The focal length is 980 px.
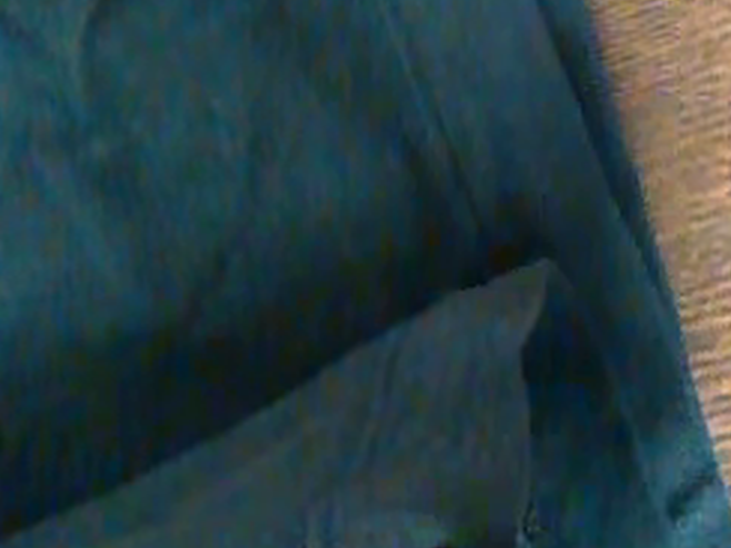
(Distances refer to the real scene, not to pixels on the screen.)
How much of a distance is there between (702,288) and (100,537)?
116 mm

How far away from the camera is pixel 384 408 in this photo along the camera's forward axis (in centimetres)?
15.6

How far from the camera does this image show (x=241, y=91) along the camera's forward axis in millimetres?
167

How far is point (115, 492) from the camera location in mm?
185

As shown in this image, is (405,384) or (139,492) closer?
(405,384)

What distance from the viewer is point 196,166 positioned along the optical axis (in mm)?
171

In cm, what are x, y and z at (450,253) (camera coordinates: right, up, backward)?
(1.4, 0.3, -15.2)

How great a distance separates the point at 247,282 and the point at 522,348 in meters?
0.050

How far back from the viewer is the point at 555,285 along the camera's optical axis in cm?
14.3

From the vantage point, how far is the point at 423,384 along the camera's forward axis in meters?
0.152

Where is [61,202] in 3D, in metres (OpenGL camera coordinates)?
(-0.055, 0.013, -0.185)

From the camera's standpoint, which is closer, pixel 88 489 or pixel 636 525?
pixel 636 525

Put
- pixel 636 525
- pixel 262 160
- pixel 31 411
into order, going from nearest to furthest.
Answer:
pixel 636 525, pixel 262 160, pixel 31 411

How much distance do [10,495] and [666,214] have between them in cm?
13.5

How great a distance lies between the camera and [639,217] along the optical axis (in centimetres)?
13.7

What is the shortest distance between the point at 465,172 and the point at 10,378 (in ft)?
0.322

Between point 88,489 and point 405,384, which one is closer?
point 405,384

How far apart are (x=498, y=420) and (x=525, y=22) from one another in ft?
0.197

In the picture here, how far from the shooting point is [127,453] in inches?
7.20

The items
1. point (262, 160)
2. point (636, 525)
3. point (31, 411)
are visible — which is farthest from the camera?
point (31, 411)

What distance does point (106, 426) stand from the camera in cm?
18.4

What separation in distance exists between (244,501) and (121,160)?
6.4 centimetres

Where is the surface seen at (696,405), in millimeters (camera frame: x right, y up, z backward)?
(48, -19, -135)
